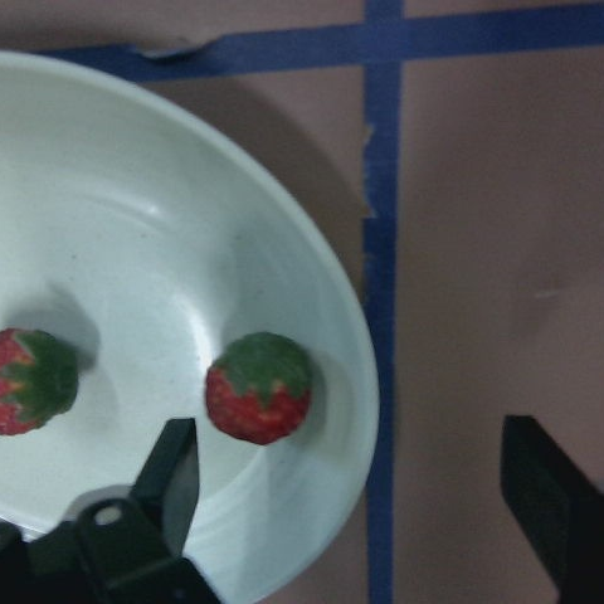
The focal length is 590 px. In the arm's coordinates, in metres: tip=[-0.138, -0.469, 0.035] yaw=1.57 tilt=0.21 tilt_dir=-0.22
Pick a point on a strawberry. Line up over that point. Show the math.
Strawberry: at (18, 374)
Spot straight below the gripper: (349, 410)
Offset right in the image ≈ -0.092 m
Offset up in the image ≈ 0.017 m
Image right, in the arm's axes = (cos(yaw), sin(yaw)) = (cos(1.57), sin(1.57)) = (0.001, 1.000)
Image up, in the arm's axes = (-sin(yaw), cos(yaw)) = (-1.000, 0.001)
Move = offset right × image right + offset up × image up = -0.092 × (0.001, 1.000) + 0.017 × (-1.000, 0.001) = (-0.017, -0.092) m
New position = tip + move = (-0.138, -0.469) + (-0.017, -0.092) = (-0.155, -0.561) m
Distance to move = √((-0.017)² + (-0.092)²) = 0.094 m
Lined up already (within 0.02 m)? 0.094 ≥ 0.02, so no
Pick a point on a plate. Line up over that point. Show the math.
Plate: at (68, 206)
Spot straight below the gripper: (349, 410)
Offset right in the image ≈ -0.077 m
Offset up in the image ≈ 0.060 m
Image right, in the arm's axes = (cos(yaw), sin(yaw)) = (cos(1.57), sin(1.57)) = (0.001, 1.000)
Image up, in the arm's axes = (-sin(yaw), cos(yaw)) = (-1.000, 0.001)
Move = offset right × image right + offset up × image up = -0.077 × (0.001, 1.000) + 0.060 × (-1.000, 0.001) = (-0.060, -0.077) m
New position = tip + move = (-0.138, -0.469) + (-0.060, -0.077) = (-0.198, -0.546) m
Distance to move = √((-0.060)² + (-0.077)²) = 0.098 m
Lined up already (within 0.02 m)? 0.098 ≥ 0.02, so no
